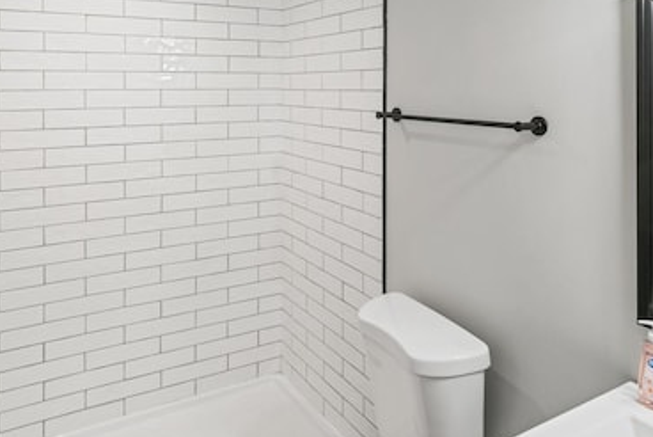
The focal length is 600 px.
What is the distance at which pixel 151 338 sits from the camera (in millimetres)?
2945

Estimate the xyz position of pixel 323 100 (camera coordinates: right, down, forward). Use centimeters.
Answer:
(-1, -54, 270)

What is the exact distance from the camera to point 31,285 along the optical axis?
264 cm

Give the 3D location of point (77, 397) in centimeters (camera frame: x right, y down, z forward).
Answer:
(-112, 79, 283)

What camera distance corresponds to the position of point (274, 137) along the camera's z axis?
122 inches

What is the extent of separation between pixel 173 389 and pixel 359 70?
1.79m

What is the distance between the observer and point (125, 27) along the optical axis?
263cm

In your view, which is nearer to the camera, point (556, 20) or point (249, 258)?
point (556, 20)

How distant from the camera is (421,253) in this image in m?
2.19

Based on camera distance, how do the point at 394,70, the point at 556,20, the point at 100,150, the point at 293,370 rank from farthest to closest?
the point at 293,370
the point at 100,150
the point at 394,70
the point at 556,20

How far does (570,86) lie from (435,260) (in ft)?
2.60

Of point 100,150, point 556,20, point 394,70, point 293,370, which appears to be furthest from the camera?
point 293,370

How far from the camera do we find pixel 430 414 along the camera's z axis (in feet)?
5.84

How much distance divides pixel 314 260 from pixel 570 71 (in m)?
1.62

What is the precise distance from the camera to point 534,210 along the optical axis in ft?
5.56

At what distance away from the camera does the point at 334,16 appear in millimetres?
2546

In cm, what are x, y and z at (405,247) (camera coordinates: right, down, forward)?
(30, 10, 228)

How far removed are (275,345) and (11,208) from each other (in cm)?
147

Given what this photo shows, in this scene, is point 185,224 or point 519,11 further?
point 185,224

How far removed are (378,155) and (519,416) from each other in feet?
3.42

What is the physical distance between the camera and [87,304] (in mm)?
2775

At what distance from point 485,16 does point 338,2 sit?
2.96 ft

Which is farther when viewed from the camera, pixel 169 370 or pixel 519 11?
pixel 169 370
